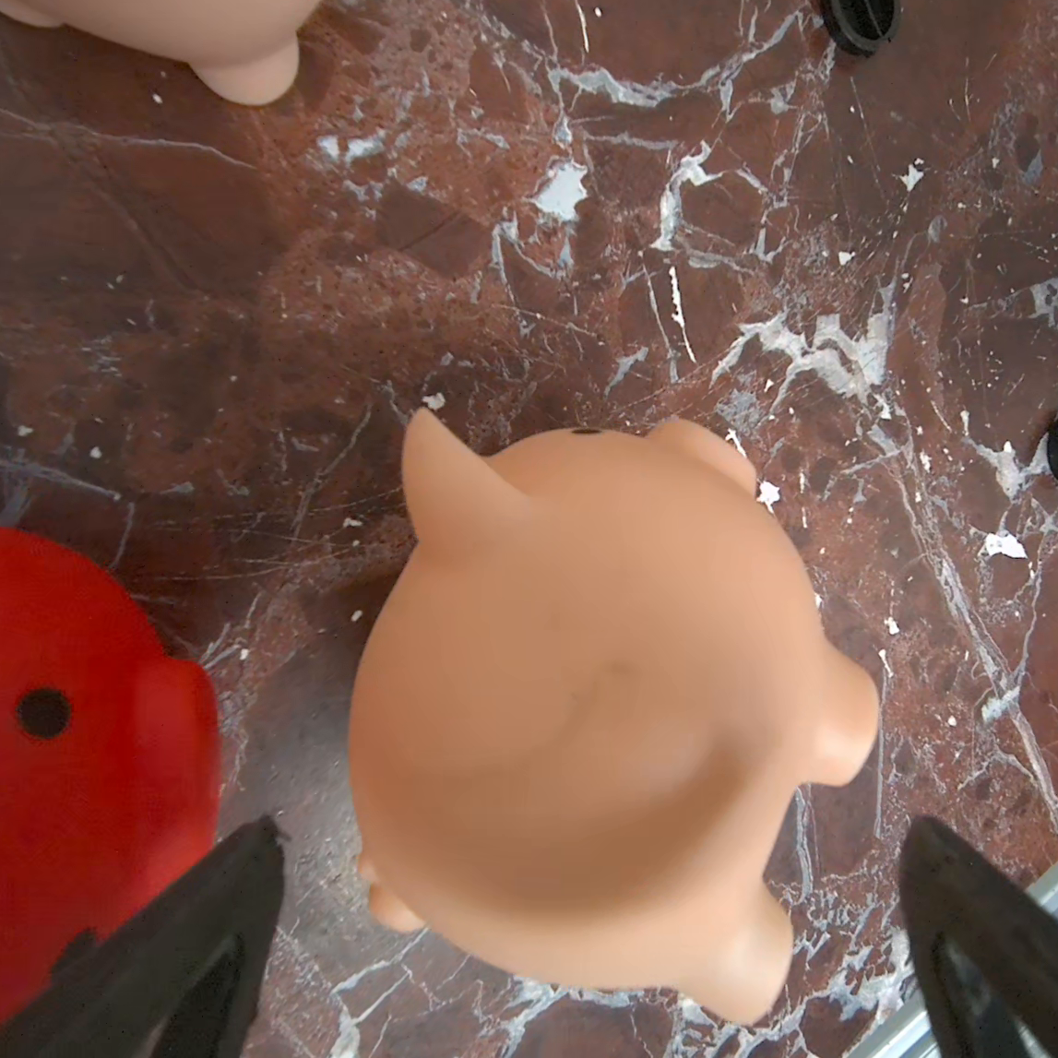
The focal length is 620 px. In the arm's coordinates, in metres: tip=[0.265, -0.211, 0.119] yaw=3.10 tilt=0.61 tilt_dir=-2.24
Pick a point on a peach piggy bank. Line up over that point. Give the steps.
Peach piggy bank: pixel (605, 698)
Where the gripper would land: (567, 826)
Gap right in the image ~ 0.007 m
Gap up in the image ~ 0.019 m
Image right, in the arm's axes = (cos(yaw), sin(yaw)) = (cos(3.10), sin(3.10)) = (-0.999, 0.042)
Image up, in the arm's axes = (-sin(yaw), cos(yaw)) = (-0.042, -0.999)
Move = gap right * image right + gap up * image up = 0.007 * (-0.999, 0.042) + 0.019 * (-0.042, -0.999) = (-0.008, -0.019) m
New position = tip + move = (0.265, -0.211) + (-0.008, -0.019) = (0.257, -0.230) m
Length of the move = sqrt((-0.008)**2 + (-0.019)**2) = 0.021 m
Already lined up (within 0.02 m)? 0.021 >= 0.02, so no
